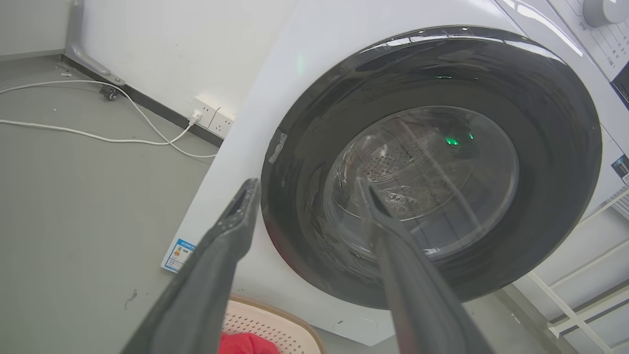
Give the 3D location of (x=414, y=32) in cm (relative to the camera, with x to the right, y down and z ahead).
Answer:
(11.2, -15.2, 26.3)

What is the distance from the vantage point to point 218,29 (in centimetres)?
82.7

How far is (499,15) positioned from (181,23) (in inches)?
36.66

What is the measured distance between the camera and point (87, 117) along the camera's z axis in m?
0.782

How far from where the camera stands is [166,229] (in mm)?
646

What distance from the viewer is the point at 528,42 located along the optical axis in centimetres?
26.8

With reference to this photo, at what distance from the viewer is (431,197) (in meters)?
0.454

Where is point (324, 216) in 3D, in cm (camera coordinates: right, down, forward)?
(1.9, 8.0, 41.5)

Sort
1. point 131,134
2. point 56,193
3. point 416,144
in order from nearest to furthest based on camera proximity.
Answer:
point 416,144
point 56,193
point 131,134

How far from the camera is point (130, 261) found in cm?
53.8

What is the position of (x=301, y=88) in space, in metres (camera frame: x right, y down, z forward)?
(-0.014, -0.103, 0.307)

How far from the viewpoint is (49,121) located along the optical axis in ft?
2.252

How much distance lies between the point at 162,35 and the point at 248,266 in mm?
867

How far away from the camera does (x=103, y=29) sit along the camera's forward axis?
834mm

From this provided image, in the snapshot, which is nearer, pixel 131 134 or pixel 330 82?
pixel 330 82

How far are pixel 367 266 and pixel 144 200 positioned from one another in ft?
2.060

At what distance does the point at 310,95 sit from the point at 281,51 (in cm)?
6.2

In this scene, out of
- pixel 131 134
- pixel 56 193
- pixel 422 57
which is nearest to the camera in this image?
pixel 422 57

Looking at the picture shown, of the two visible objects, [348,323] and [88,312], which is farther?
[348,323]

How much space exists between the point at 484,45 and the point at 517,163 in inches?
7.38

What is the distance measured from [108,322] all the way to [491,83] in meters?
0.738

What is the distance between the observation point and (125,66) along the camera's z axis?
91.1cm

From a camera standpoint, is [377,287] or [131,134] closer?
[377,287]
